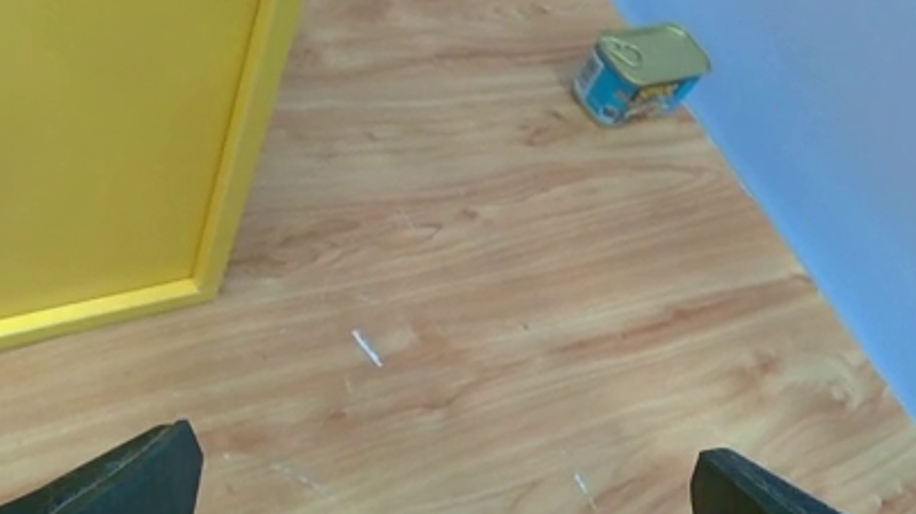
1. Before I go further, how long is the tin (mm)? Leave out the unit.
107
